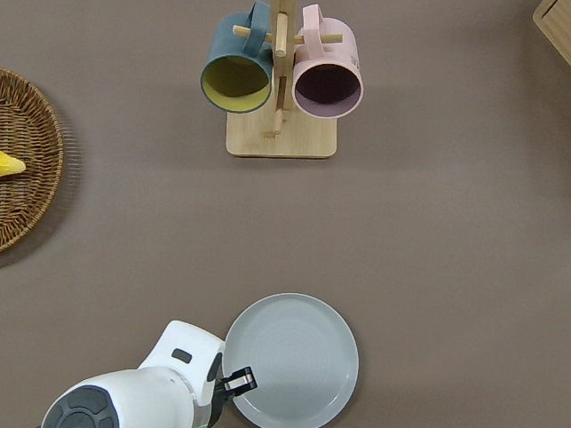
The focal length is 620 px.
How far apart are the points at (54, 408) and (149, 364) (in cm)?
13.9
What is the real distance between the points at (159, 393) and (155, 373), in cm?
4.8
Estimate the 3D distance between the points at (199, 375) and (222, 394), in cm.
8.7
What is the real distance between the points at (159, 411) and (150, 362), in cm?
10.2
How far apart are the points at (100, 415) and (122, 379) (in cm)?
4.6
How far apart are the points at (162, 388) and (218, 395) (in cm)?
13.5
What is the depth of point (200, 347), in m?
0.634
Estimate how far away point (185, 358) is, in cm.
63.1
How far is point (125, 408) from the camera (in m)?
0.503
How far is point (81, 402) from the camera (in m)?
0.497
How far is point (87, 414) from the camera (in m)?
0.492
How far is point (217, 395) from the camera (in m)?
0.684
